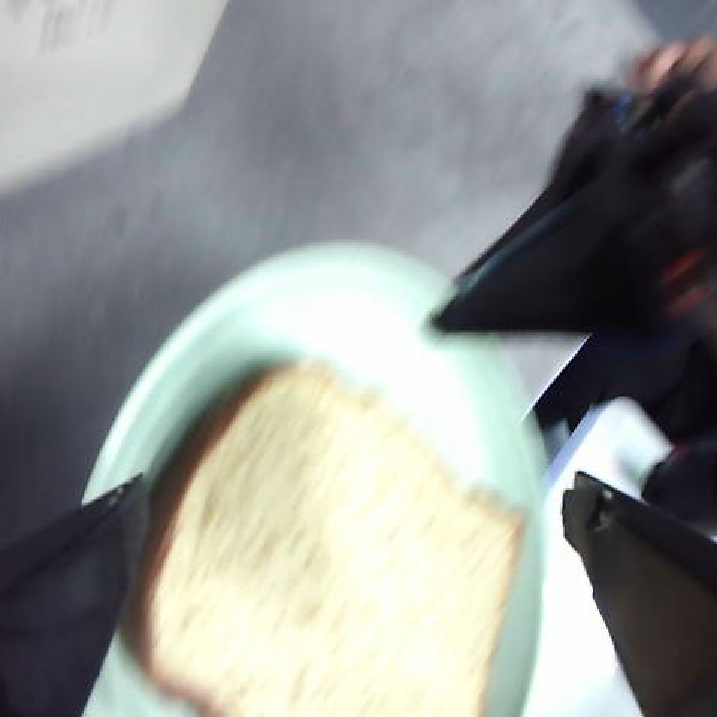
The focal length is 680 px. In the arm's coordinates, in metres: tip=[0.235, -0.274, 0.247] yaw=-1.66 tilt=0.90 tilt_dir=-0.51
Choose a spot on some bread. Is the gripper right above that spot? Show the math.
Bread: pixel (332, 583)
Where the gripper would land: (282, 556)
Error right in the picture: about 0.012 m
Error up in the picture: about -0.005 m
Picture right, in the arm's axes = (cos(yaw), sin(yaw)) = (cos(-1.66), sin(-1.66)) = (-0.089, -0.996)
Picture up, in the arm's axes = (-sin(yaw), cos(yaw)) = (0.996, -0.089)
Move = error right * picture right + error up * picture up = 0.012 * (-0.089, -0.996) + (-0.005) * (0.996, -0.089) = (-0.006, -0.012) m
New position = tip + move = (0.235, -0.274) + (-0.006, -0.012) = (0.229, -0.286) m
Length of the move = sqrt((-0.006)^2 + (-0.012)^2) = 0.013 m
Lined up (within 0.02 m)? 0.013 < 0.02, so yes
